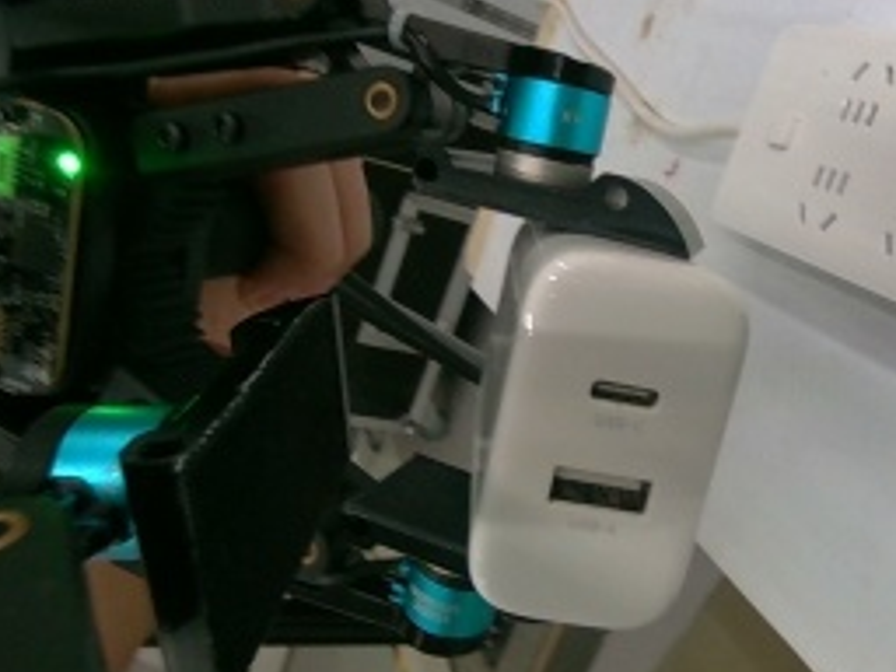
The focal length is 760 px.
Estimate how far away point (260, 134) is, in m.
0.098
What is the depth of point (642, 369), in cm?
7.3
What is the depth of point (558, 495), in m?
0.076
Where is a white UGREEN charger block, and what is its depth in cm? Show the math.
Position in the image: (621, 323)
Opposite edges: (549, 618), (641, 248)
Apparent size = √((641 - 549)² + (618 - 248)²) = 381 px
Actual size ≈ 3.9 cm
Distance from the camera = focal length · actual size / apparent size = 760 · 3.9 / 381 = 7.8 cm
